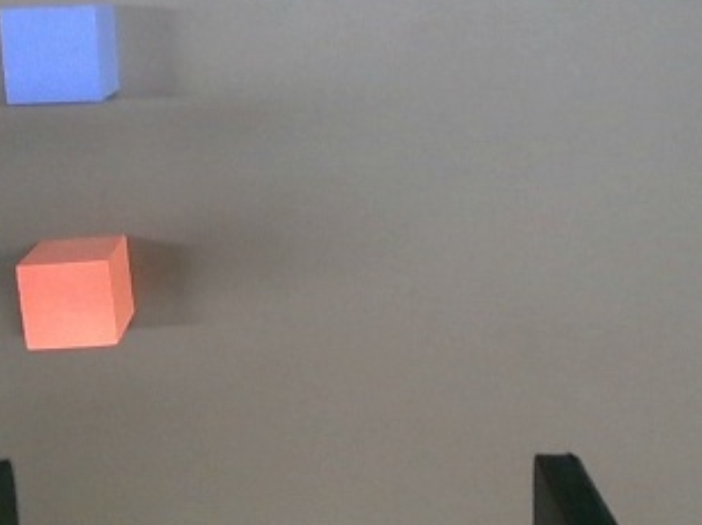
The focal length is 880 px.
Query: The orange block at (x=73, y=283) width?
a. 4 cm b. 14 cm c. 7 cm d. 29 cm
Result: c. 7 cm
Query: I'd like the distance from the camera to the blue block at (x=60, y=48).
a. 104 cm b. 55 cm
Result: b. 55 cm
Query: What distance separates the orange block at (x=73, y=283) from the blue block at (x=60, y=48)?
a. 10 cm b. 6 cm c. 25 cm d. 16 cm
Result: d. 16 cm
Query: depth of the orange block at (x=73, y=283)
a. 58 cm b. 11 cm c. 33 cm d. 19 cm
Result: a. 58 cm
